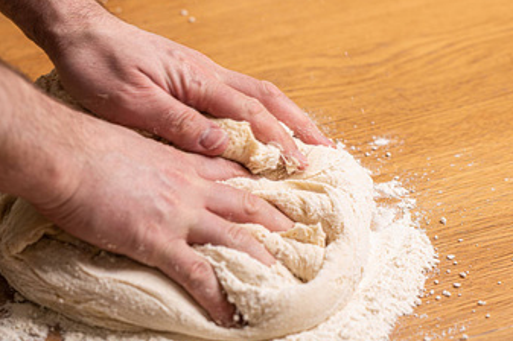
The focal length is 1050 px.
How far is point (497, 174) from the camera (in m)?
0.78
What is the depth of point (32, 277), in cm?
66.8
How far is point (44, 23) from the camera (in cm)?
74.6
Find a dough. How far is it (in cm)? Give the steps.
Location: (242, 279)
Edge pixels: (5, 276), (367, 233)
Size in the image = sqrt((367 - 5)^2 + (276 - 233)^2) = 365 px
Real size ≈ 23.0 cm
Distance = focal length * real size / size in the image = 1050 * 23.0 / 365 = 66.2 cm
